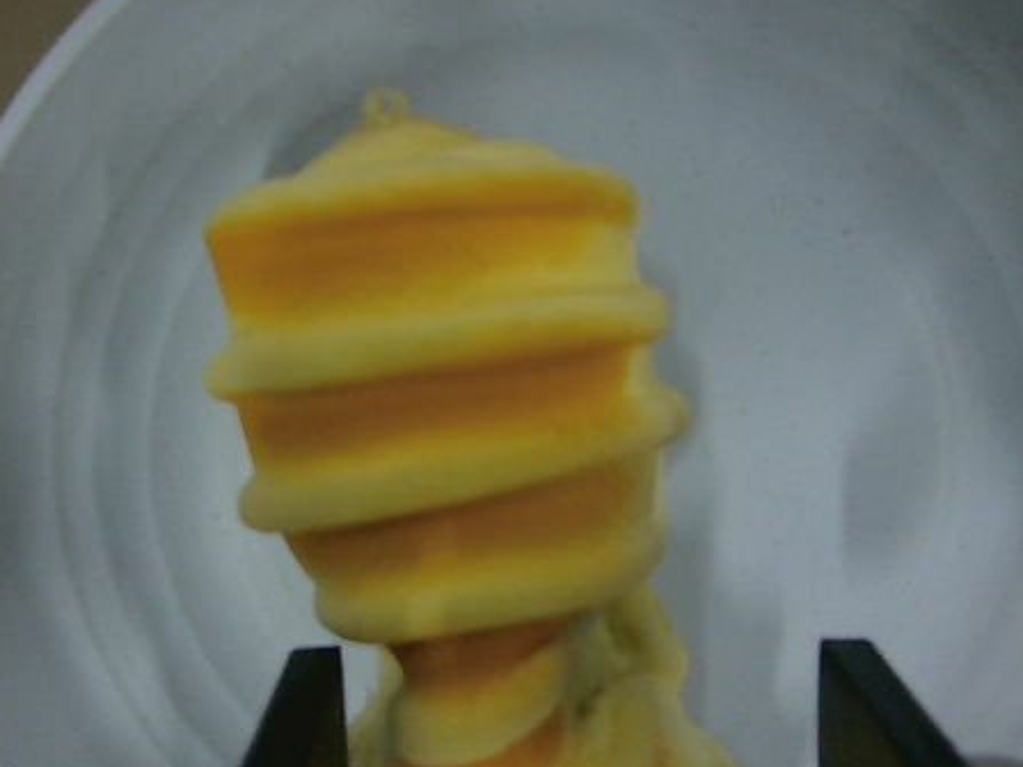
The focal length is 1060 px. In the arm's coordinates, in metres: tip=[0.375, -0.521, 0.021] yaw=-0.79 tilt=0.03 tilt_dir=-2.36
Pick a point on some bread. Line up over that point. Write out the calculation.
Bread: at (438, 374)
Going straight down, the gripper lands at: (577, 690)
Error right in the image ≈ -0.019 m
Error up in the image ≈ 0.054 m
Image right, in the arm's axes = (cos(yaw), sin(yaw)) = (cos(-0.79), sin(-0.79)) = (0.704, -0.710)
Image up, in the arm's axes = (-sin(yaw), cos(yaw)) = (0.710, 0.704)
Move = error right × image right + error up × image up = -0.019 × (0.704, -0.710) + 0.054 × (0.710, 0.704) = (0.025, 0.052) m
Target = tip + move = (0.375, -0.521) + (0.025, 0.052) = (0.400, -0.469) m
Distance to move = √(0.025² + 0.052²) = 0.058 m
Lined up to begin with (within 0.02 m)? 0.058 ≥ 0.02, so no
